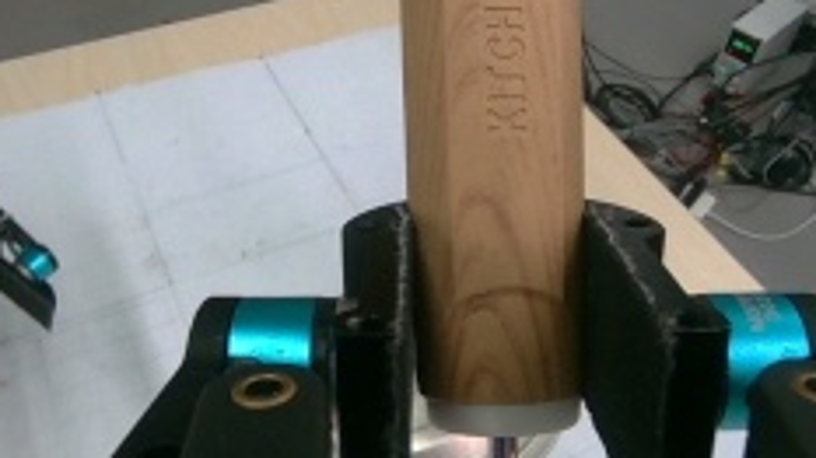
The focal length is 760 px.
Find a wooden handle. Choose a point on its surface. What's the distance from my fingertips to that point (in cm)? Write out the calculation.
Where the fingertips would meet: pixel (476, 281), depth ≈ 11.2 cm
Wooden handle: pixel (492, 1), depth ≈ 10.0 cm
Forward = object depth - fingertip depth = 10.0 - 11.2 = -1.2 cm
Right of the fingertips ≈ 0.1 cm
Down from the fingertips ≈ -3.7 cm
Straight-line distance = sqrt(forward^2 + right^2 + down^2) = sqrt((-1.2)^2 + 0.1^2 + (-3.7)^2) = 3.9 cm
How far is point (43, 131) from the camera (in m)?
0.540
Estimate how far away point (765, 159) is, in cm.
145.9
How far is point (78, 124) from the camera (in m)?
0.547
